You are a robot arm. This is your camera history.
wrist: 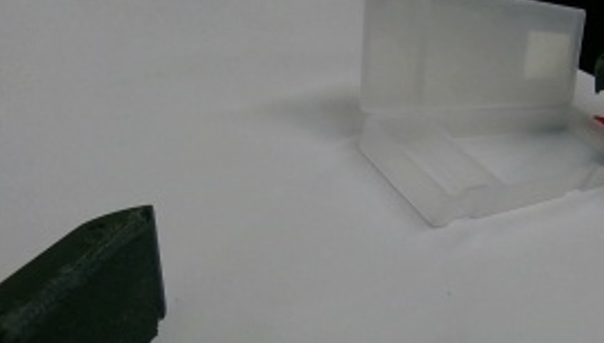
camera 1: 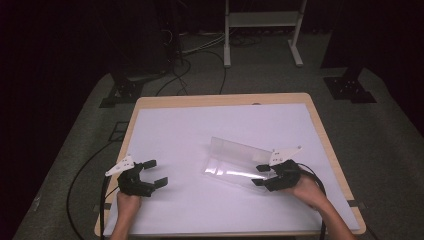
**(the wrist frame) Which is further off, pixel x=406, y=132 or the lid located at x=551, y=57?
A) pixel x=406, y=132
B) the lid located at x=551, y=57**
B) the lid located at x=551, y=57

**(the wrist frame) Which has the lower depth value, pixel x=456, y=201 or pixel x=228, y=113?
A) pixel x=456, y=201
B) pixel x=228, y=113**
A) pixel x=456, y=201

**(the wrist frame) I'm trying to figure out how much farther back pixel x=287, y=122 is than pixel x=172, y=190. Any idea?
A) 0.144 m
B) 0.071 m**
B) 0.071 m

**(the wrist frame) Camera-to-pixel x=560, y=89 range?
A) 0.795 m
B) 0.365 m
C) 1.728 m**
B) 0.365 m

